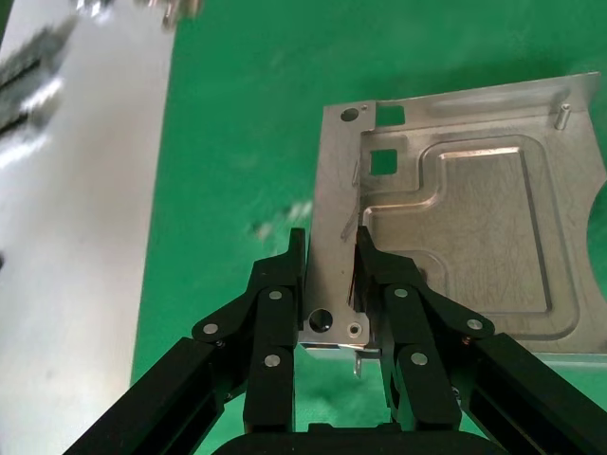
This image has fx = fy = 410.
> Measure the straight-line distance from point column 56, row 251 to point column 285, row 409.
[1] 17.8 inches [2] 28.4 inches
[1]
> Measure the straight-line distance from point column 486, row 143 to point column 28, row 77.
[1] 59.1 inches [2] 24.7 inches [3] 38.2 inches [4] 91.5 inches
[2]
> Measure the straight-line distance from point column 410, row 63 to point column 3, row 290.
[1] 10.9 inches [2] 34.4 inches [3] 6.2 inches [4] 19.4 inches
[4]
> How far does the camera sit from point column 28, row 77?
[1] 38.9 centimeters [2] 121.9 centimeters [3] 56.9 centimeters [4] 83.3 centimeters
[3]
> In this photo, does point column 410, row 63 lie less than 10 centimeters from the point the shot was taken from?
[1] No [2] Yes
[1]
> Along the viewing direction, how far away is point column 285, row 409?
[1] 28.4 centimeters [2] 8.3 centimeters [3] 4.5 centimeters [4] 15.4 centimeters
[2]
